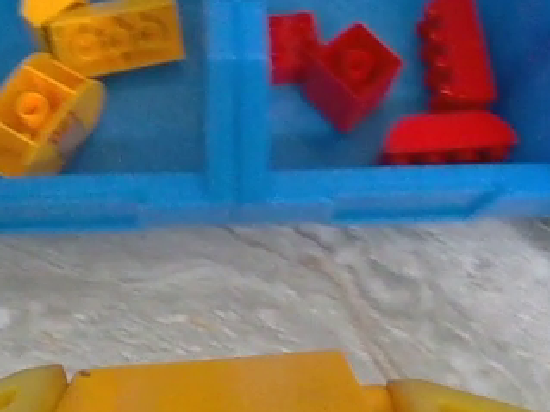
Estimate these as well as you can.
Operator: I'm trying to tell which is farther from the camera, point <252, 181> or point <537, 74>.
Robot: Point <537, 74>.
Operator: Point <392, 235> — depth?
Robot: Approximately 34.5 centimetres.
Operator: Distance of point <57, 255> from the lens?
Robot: Approximately 32.5 centimetres.
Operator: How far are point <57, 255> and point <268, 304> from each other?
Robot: Approximately 10.5 centimetres.
